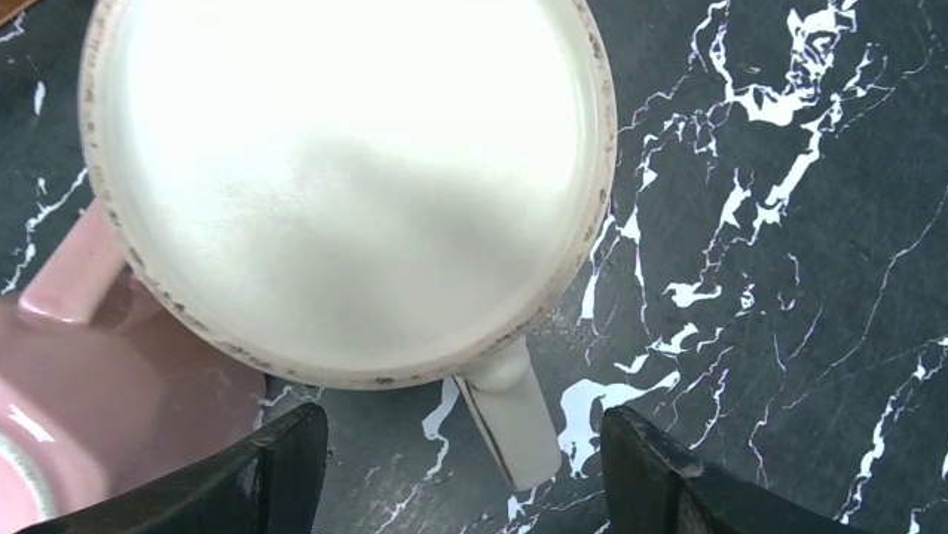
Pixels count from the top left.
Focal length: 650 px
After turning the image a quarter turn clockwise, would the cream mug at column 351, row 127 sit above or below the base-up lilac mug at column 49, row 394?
below

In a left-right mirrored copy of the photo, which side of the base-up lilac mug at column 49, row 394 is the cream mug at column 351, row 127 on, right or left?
left

